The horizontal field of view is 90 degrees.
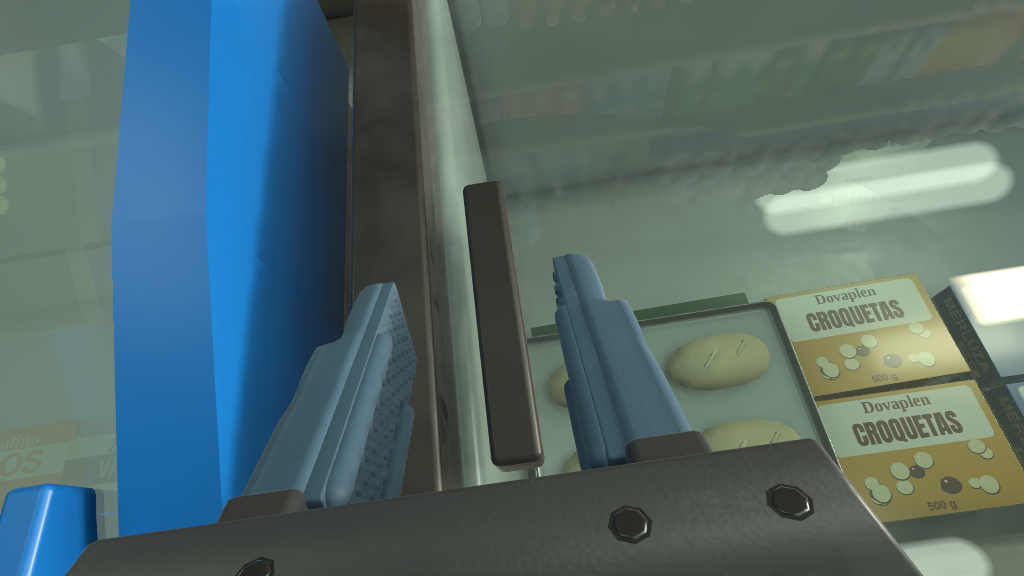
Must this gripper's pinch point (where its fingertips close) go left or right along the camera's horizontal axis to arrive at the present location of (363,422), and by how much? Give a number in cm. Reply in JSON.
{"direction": "left", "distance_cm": 1.9}

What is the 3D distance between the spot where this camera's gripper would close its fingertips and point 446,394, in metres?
0.136

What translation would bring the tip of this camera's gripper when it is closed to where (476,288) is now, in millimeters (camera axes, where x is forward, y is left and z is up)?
(119, 10, 6)

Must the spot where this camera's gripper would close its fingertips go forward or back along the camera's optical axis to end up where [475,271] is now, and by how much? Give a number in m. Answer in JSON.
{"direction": "forward", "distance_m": 0.123}

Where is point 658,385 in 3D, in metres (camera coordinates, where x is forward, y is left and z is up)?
(0.091, -0.026, -0.017)

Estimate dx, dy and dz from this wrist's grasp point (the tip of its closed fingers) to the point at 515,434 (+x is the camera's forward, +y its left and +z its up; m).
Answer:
(0.083, -0.011, -0.060)

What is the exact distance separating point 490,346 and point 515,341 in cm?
1.3

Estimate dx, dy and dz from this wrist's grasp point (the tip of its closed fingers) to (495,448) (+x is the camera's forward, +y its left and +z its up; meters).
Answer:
(0.081, -0.001, -0.066)

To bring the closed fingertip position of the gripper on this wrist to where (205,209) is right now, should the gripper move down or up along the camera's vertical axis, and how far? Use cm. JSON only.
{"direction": "up", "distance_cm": 4.7}

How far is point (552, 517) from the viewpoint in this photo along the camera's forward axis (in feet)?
0.197

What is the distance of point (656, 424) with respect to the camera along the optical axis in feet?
0.272

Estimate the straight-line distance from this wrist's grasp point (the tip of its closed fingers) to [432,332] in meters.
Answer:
0.120

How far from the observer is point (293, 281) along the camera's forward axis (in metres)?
0.353

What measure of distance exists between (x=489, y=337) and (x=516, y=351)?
16mm

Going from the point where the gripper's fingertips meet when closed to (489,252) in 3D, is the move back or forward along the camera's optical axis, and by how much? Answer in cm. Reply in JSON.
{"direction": "forward", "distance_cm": 12.7}

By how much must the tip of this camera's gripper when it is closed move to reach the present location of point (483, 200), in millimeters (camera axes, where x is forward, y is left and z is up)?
(143, 7, 57)

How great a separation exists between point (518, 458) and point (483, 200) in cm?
14.3

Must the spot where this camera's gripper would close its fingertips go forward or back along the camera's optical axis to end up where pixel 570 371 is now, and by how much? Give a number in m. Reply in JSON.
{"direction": "back", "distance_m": 0.051}

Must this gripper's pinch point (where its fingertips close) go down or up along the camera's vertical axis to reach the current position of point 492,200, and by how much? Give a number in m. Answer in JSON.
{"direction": "up", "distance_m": 0.057}

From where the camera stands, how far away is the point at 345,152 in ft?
1.682
